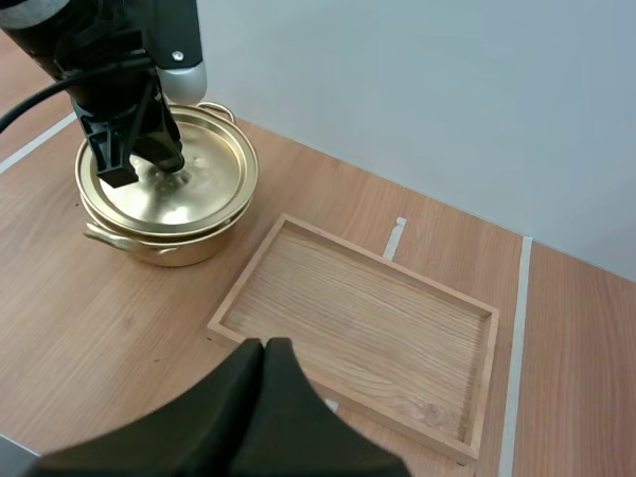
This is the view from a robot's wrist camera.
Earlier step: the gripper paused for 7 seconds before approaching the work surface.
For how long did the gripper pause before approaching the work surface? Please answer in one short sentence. The gripper paused for 7 seconds.
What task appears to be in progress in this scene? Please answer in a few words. Handling a cookware lid
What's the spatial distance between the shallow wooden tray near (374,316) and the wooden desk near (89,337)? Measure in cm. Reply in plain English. About 27.2 cm apart.
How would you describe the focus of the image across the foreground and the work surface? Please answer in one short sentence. The work surface is in fairly sharp focus, whereas the dark object at the bottom foreground is blurred.
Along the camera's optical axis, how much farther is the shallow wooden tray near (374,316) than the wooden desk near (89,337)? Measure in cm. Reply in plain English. Around 5.7 cm, I think.
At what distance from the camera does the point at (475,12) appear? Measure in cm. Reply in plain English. 38.1 cm or so.
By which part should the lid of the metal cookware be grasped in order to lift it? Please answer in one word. Knob
